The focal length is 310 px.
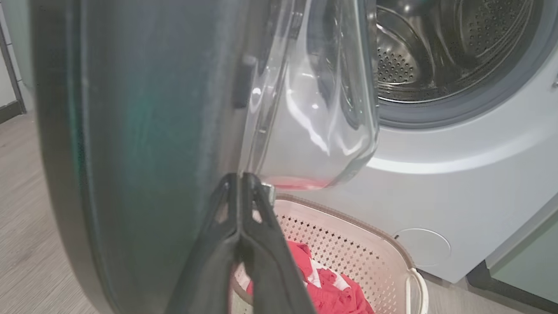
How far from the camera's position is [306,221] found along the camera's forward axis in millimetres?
634

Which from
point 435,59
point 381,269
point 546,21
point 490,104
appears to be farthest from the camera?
point 435,59

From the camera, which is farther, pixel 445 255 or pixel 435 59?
pixel 435 59

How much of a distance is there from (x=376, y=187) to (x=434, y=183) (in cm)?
9.8

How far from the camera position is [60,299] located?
527 millimetres

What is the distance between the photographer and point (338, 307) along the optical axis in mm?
534

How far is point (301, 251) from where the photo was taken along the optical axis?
0.610 m

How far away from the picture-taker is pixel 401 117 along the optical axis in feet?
1.798

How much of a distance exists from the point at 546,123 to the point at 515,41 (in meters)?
0.129

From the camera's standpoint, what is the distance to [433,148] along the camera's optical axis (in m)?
0.559

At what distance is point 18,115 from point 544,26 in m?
1.203

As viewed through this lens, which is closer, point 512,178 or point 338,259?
point 512,178

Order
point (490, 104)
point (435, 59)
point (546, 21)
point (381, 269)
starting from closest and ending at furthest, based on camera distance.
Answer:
1. point (546, 21)
2. point (490, 104)
3. point (381, 269)
4. point (435, 59)

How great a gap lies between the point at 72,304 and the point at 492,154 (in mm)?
752

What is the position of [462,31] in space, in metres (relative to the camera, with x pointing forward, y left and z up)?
(0.759, -0.433, 0.297)

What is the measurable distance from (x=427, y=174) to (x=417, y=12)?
0.446 metres

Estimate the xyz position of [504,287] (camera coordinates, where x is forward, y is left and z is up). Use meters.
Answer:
(0.688, -0.467, -0.271)

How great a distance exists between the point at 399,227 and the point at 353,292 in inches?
6.69

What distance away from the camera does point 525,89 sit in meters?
0.465

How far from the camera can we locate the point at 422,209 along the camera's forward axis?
2.021 feet

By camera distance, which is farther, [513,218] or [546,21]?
[513,218]

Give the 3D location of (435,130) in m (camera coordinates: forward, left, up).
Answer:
(0.543, -0.259, 0.045)

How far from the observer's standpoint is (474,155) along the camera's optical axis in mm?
539
